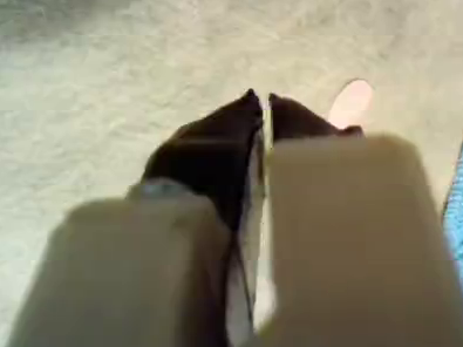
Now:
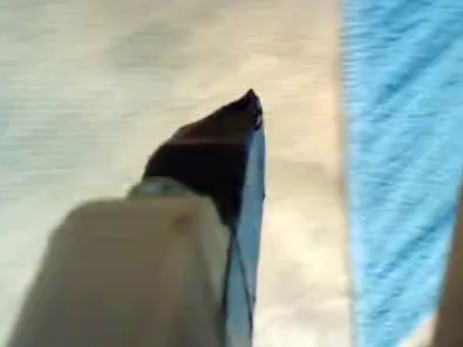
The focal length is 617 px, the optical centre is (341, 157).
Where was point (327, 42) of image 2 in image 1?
[443, 193]
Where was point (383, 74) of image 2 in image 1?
out of view
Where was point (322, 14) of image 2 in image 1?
[448, 171]
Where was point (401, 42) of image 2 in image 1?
out of view
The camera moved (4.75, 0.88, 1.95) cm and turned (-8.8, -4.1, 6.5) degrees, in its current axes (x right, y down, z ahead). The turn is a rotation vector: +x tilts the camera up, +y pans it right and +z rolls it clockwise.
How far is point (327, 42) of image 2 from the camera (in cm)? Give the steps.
In image 1: (443, 193)
Lens distortion: small
Corrected for the turn = (443, 193) rotated by (8.8, 4.1, -6.5) degrees = (488, 83)
Disparity in x = 488 − 327 = 161 px
Pixels from centre = 488 − 341 = 147 px
Depth = (focal length × move right − pixels from centre × move ahead) / disparity = (617 × 4.75 − 147 × 1.95) / 161 = (2930.75 − 286.65) / 161 = 2644.1 / 161 = 16.4 cm
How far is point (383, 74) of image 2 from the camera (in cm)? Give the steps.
In image 1: out of view, so can't triangulate
Depth ≈ 19.1 cm
